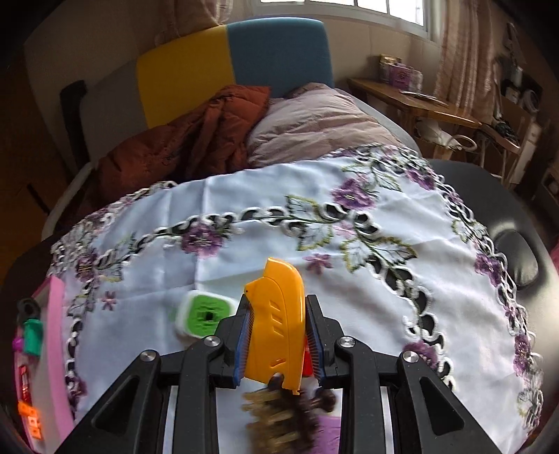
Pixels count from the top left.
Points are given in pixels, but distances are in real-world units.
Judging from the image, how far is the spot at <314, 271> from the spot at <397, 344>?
Straight line: 11.4 cm.
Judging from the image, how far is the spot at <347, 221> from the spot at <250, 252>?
Straight line: 12.4 cm.
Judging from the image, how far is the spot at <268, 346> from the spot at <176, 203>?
Straight line: 29.1 cm.
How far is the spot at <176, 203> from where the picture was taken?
The camera is 31.2 cm from the spot at <176, 203>.
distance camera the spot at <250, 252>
The camera is 24.2 cm from the spot at <250, 252>.
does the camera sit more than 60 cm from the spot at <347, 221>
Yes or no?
No.
